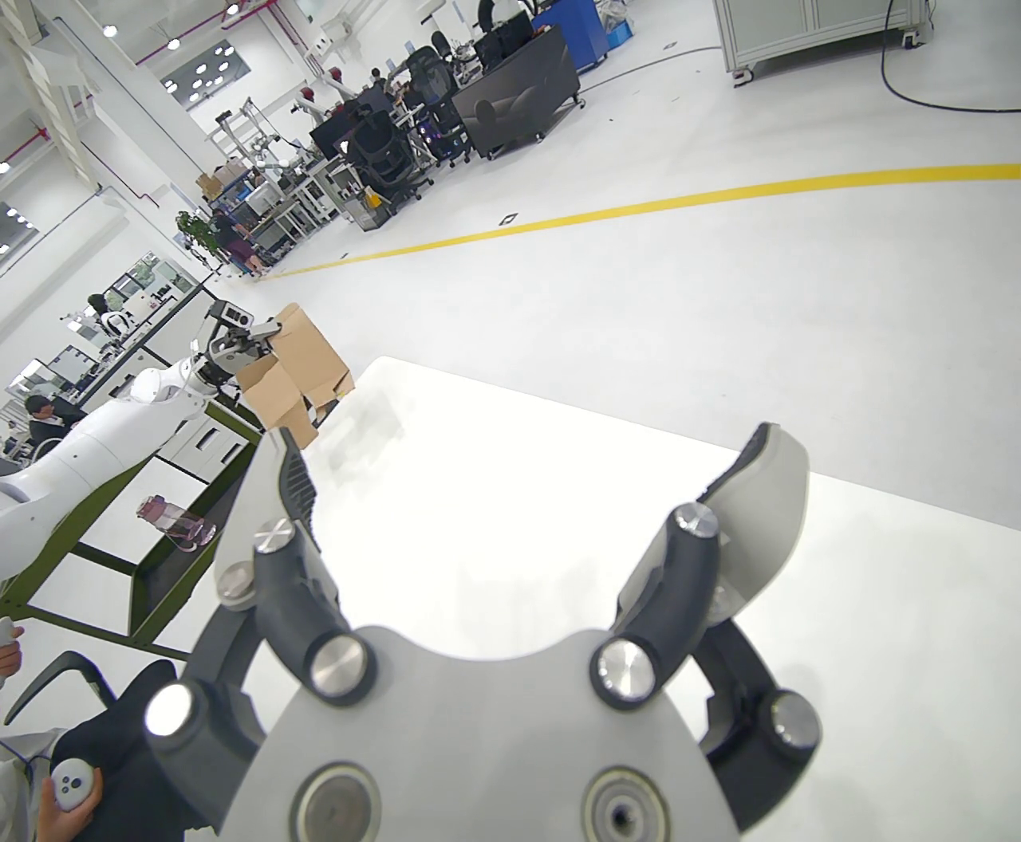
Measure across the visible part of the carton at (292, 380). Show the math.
Physical size ≈ 16.4 cm
Opposite edges: (261, 422), (324, 339)
Size in the image = sqrt((324 - 261)^2 + (422 - 339)^2) = 104 px
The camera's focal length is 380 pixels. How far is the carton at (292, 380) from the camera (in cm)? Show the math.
Distance from the camera = focal length * physical size / size in the image = 380 * 16.4 / 104 = 59.9 cm
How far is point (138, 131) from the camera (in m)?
3.975
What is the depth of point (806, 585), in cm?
25.9
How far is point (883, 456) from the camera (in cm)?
76.6
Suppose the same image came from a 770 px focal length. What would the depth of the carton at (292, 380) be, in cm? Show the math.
Distance from the camera = focal length * physical size / size in the image = 770 * 16.4 / 104 = 121.4 cm
